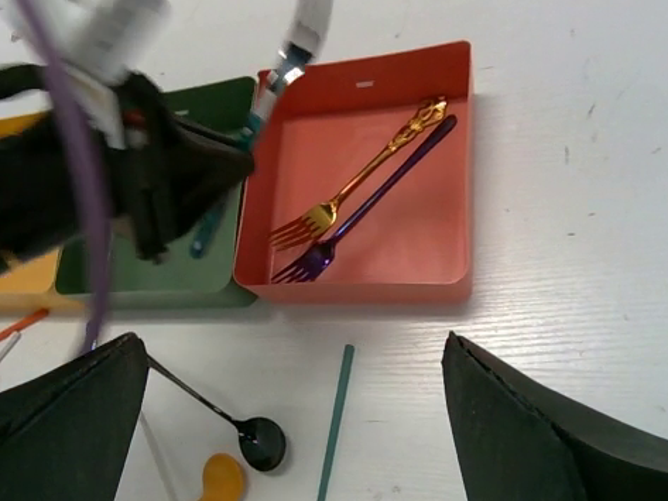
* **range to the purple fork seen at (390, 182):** 489 millimetres
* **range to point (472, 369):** 123 millimetres
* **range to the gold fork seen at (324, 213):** 497 millimetres
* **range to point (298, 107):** 534 millimetres
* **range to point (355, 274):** 471 millimetres
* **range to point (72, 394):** 102 millimetres
